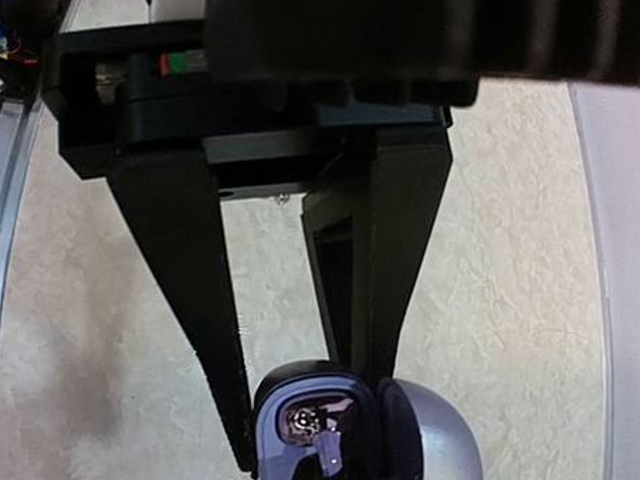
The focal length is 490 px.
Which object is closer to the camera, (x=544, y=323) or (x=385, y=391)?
(x=385, y=391)

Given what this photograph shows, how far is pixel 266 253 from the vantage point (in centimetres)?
42.9

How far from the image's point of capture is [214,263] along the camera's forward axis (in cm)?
9.6

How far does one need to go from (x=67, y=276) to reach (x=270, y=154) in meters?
0.32

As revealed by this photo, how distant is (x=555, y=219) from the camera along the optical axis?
1.963ft

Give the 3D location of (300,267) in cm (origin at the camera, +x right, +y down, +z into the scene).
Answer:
(-1.8, 2.5, 43.9)

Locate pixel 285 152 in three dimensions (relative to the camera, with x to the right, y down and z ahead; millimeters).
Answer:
(-8, -19, 107)

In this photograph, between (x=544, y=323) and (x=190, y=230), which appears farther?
(x=544, y=323)

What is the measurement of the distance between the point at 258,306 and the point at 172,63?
340mm

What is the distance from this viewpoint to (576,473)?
0.52 meters

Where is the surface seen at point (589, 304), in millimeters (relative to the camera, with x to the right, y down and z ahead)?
(369, 90, 590)

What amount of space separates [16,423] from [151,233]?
0.33m

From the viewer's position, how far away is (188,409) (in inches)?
14.53

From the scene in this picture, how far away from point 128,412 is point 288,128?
335 millimetres

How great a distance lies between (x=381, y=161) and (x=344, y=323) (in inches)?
2.01

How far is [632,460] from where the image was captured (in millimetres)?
531

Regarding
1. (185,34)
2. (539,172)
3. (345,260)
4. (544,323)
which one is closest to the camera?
(185,34)

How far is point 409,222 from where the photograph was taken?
105 millimetres

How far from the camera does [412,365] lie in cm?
46.0

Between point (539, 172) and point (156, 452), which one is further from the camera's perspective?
point (539, 172)

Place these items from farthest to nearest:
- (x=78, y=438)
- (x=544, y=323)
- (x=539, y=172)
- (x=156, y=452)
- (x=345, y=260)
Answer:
(x=539, y=172)
(x=544, y=323)
(x=156, y=452)
(x=78, y=438)
(x=345, y=260)

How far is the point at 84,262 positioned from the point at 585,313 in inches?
23.47

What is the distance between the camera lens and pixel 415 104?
0.334 ft
